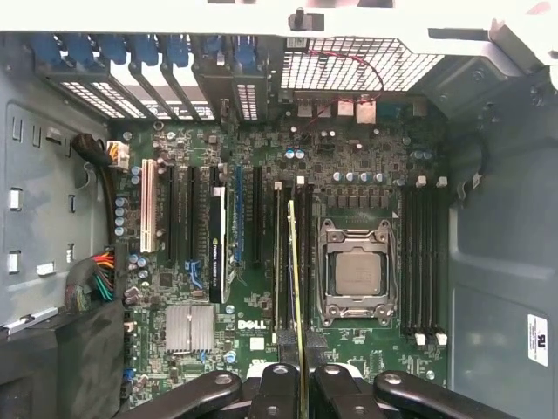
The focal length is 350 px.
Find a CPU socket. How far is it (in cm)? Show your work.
Pixel: (357, 285)
Edges: (357, 230), (357, 317)
Size in the image = 317 - 230 = 87 px
Physical size ≈ 8.3 cm
Depth = focal length · physical size / size in the image = 350 · 8.3 / 87 = 33.4 cm
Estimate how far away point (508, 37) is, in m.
0.196
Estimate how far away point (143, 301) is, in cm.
32.7
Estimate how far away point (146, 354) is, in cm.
32.6
